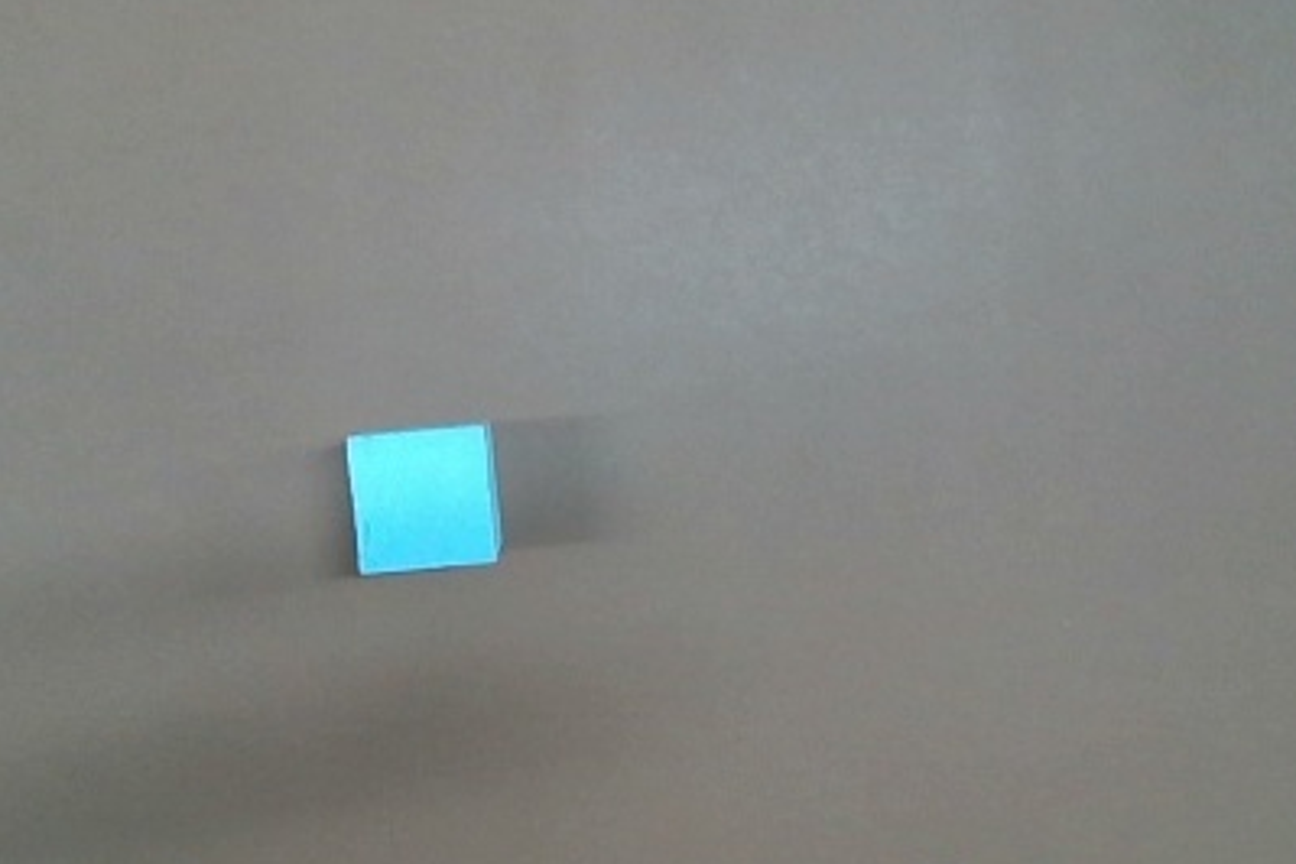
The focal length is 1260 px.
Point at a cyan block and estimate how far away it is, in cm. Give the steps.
Pixel: (427, 501)
Opposite edges: (352, 506), (494, 492)
Apparent size = √((494 − 352)² + (506 − 492)²) = 143 px
True size ≈ 6.0 cm
Distance = focal length × true size ÷ apparent size = 1260 × 6.0 ÷ 143 = 52.9 cm
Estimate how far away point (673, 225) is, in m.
0.59
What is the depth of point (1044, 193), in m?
0.59
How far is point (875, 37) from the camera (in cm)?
58.8
